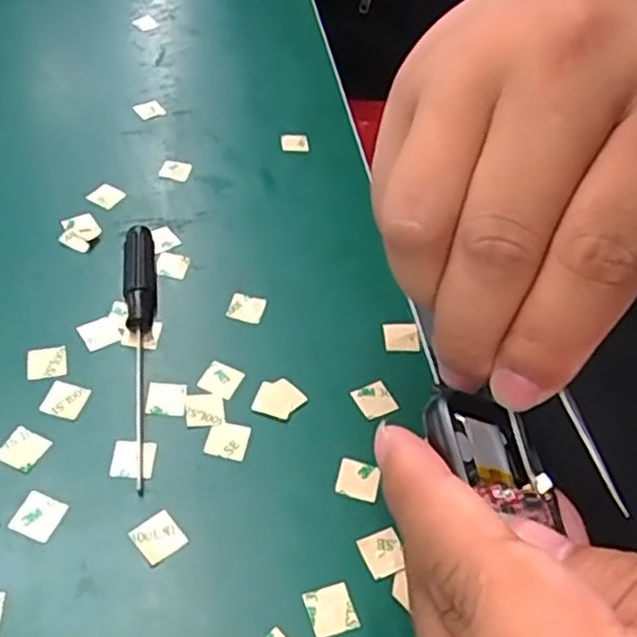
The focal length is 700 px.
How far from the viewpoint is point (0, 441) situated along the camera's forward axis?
259 millimetres

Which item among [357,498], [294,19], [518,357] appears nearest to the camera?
[518,357]

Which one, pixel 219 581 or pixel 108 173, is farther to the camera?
pixel 108 173

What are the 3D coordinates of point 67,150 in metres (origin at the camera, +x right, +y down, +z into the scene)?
(-0.138, -0.093, 0.377)

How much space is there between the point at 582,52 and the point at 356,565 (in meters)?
0.178

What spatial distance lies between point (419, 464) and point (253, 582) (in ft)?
0.379

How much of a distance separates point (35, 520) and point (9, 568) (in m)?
0.018

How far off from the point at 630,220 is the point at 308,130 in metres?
0.292

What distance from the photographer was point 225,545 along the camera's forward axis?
24.5cm

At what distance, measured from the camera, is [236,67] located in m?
0.455

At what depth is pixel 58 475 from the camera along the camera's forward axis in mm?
254

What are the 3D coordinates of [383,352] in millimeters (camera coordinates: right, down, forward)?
(29, 15, 313)

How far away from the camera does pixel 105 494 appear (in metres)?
0.251

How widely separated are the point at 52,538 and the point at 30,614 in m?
0.026

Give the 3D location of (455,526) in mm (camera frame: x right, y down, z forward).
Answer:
(26, 39, 133)

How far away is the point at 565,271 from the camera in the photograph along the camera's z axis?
15.4 centimetres

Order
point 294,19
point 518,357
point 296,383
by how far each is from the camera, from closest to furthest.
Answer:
point 518,357 → point 296,383 → point 294,19

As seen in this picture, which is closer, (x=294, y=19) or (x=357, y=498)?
(x=357, y=498)

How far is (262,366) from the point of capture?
0.978ft

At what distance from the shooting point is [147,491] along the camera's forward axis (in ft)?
0.833

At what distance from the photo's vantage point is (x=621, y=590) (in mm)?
133

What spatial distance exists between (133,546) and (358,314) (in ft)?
0.477

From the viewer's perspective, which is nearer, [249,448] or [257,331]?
[249,448]
